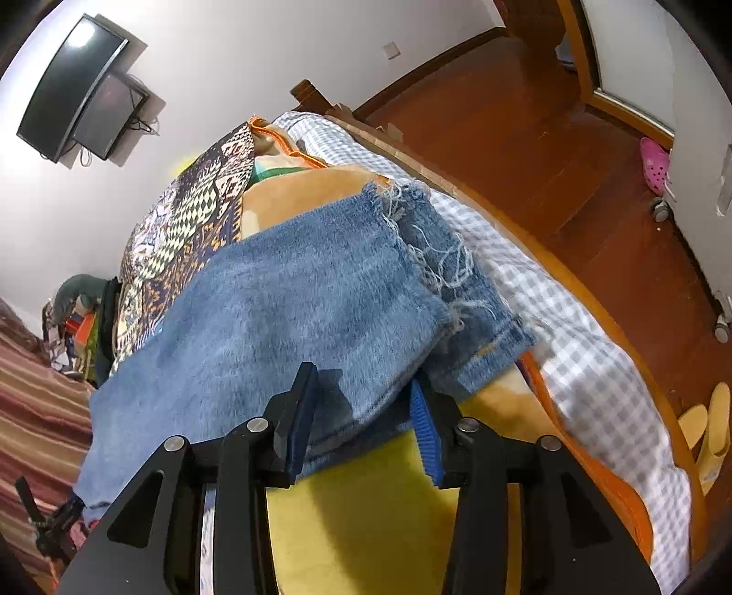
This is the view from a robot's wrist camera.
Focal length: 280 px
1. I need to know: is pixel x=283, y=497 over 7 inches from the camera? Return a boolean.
False
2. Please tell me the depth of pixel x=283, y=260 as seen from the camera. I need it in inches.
6.1 inches.
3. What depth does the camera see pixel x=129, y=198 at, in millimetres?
1073 millimetres.
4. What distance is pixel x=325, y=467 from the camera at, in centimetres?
10.3 centimetres.
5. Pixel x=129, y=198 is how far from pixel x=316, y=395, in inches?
65.8 inches.
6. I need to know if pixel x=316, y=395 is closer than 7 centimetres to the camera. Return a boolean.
False
